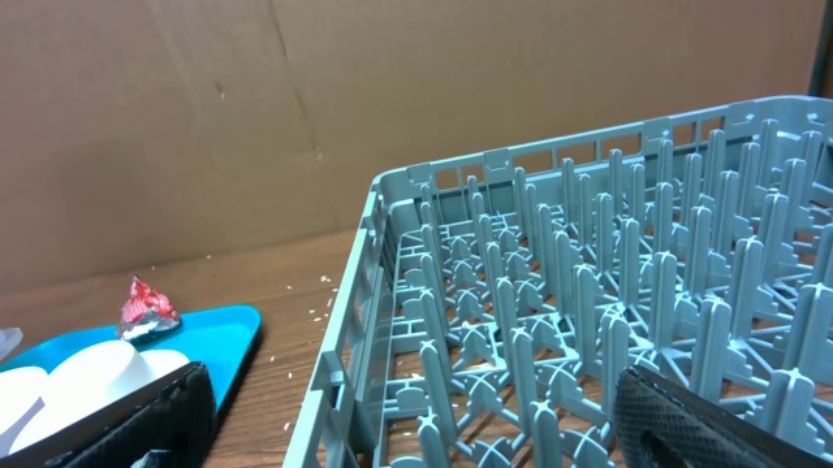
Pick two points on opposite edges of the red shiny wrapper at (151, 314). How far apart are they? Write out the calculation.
Actual size ≈ 5.6 cm
Edges: (141, 341), (159, 293)
Size in pixels = √((159 − 141)² + (341 − 293)²) = 51 px
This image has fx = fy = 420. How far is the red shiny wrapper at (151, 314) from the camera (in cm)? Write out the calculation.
Distance from the camera = focal length × actual size / size in pixels = 420 × 5.6 / 51 = 46.1 cm
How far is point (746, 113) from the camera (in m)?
0.457
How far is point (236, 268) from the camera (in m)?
0.605
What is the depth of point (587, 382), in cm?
30.5
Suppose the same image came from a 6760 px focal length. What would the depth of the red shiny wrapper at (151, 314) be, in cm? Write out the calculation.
Distance from the camera = focal length × actual size / size in pixels = 6760 × 5.6 / 51 = 742.3 cm
